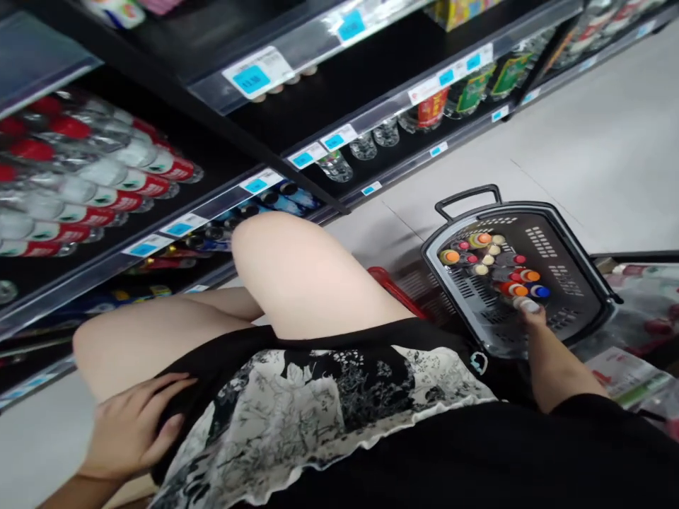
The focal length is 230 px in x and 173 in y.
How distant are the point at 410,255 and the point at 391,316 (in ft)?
1.905

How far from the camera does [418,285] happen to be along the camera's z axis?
0.866 m

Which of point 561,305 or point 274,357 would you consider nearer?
point 274,357

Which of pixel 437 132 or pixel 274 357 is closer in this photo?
pixel 274 357

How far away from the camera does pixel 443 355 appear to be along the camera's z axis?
0.987ft

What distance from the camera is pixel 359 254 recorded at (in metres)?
0.959

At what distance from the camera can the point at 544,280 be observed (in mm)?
561

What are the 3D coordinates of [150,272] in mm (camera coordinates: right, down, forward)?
(-597, 78, 1007)

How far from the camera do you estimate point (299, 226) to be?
1.155 ft

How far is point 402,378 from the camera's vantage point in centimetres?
25.7

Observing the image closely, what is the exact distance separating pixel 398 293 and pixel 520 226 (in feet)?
1.582

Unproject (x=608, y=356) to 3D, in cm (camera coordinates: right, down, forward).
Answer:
(49.9, 26.3, 29.5)

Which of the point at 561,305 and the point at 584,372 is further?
the point at 561,305

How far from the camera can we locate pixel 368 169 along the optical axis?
2.736 feet

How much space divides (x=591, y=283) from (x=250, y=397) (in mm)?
728

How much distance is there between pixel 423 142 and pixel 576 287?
0.818 meters

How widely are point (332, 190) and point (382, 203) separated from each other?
0.204 metres

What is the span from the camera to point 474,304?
0.773 metres

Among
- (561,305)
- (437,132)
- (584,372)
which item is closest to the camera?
(584,372)

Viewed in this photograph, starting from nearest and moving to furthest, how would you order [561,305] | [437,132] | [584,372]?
1. [584,372]
2. [561,305]
3. [437,132]

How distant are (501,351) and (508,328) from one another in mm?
167

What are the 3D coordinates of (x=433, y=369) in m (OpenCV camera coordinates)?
(0.128, 0.215, 0.295)

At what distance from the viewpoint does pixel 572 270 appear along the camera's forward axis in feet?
1.441
